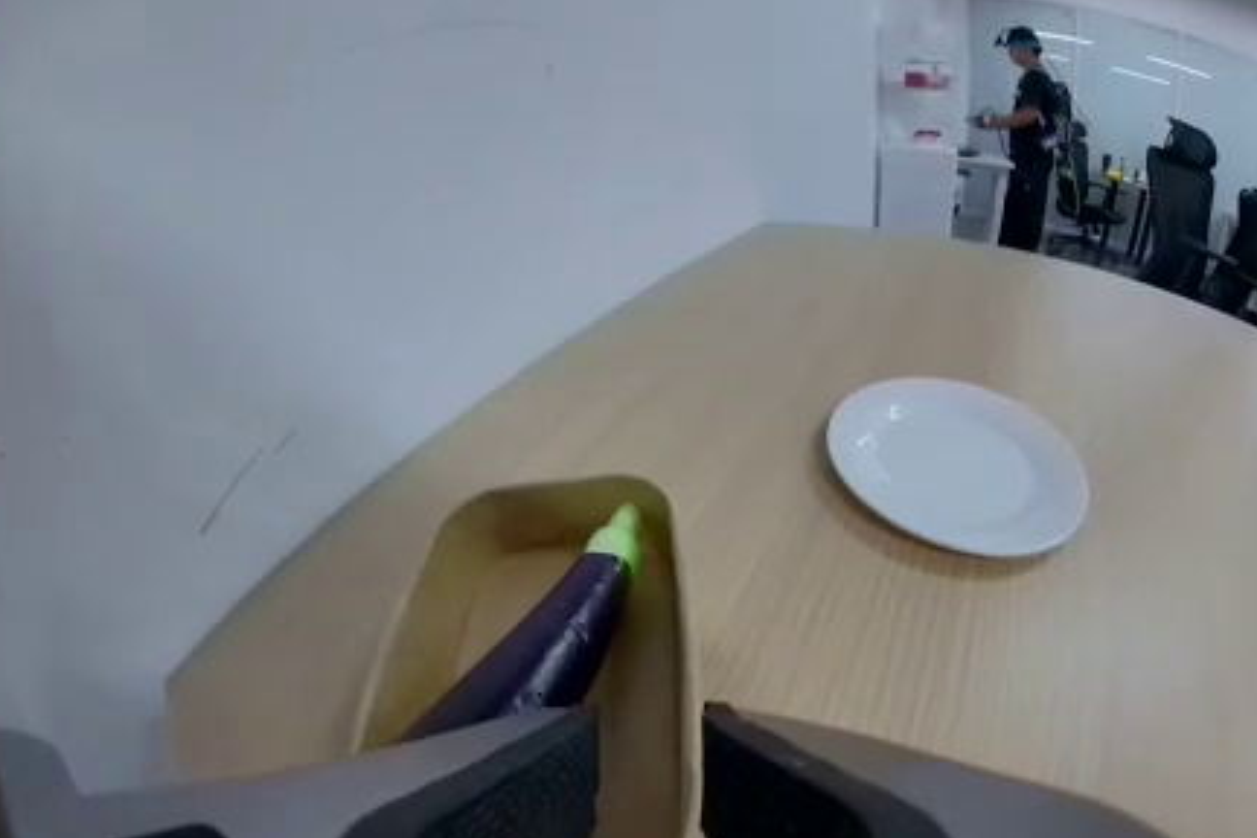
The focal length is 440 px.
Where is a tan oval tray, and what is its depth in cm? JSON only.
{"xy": [664, 699], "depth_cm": 16.2}
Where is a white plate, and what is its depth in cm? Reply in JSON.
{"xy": [961, 464], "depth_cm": 21.7}
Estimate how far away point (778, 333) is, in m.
0.38
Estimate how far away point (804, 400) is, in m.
0.29
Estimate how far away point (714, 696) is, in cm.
16.3
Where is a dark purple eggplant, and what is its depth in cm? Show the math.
Pixel: (551, 641)
Edge pixels: (520, 620), (589, 686)
Apparent size = √((589 - 520)² + (686 - 620)²) = 95 px
Actual size ≈ 3.2 cm
Depth = focal length × actual size / apparent size = 440 × 3.2 / 95 = 14.8 cm
